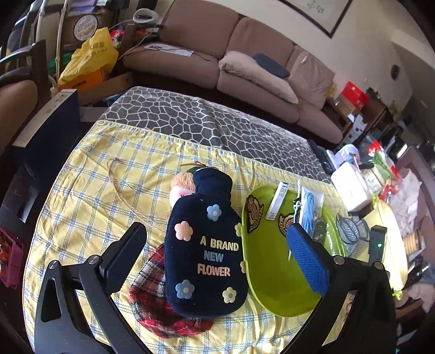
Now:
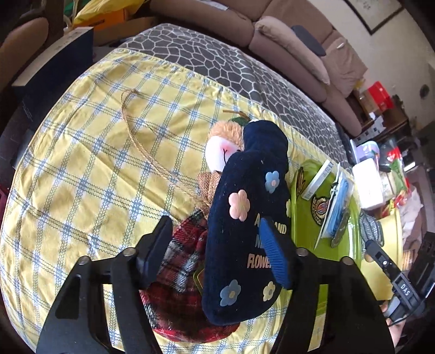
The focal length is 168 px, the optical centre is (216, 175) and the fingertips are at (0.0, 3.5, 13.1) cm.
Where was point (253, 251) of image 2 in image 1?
[202, 262]
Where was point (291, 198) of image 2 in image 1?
[241, 222]
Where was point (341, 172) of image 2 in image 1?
[303, 187]
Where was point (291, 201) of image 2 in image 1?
[241, 224]
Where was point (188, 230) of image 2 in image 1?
[161, 253]
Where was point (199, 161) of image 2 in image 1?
[168, 206]
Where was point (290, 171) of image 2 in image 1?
[242, 200]
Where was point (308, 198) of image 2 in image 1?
[273, 218]
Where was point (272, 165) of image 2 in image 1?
[213, 200]
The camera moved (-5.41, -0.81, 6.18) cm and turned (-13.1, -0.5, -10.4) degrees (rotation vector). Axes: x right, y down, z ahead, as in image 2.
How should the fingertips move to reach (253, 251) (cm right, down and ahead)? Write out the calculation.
Match in image 1: (202, 262)
Lens distortion: too large to triangulate
Depth ≈ 11.6 cm
Right of the camera ≈ 2.8 cm
Down from the camera ≈ 5.7 cm
From the fingertips = (right, down, depth) − fingertips = (2.8, 5.7, 11.6) − (0.0, 3.5, 13.1) = (2.8, 2.2, -1.5) cm
Between the fingers? maybe
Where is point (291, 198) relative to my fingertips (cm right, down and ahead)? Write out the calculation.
Match in image 1: (241, 222)
Lens distortion: too large to triangulate
Depth ≈ 16.9 cm
Right of the camera ≈ 8.2 cm
Down from the camera ≈ 2.5 cm
From the fingertips = (right, down, depth) − fingertips = (8.2, 2.5, 16.9) − (0.0, 3.5, 13.1) = (8.2, -1.0, 3.8) cm
Between the fingers? no
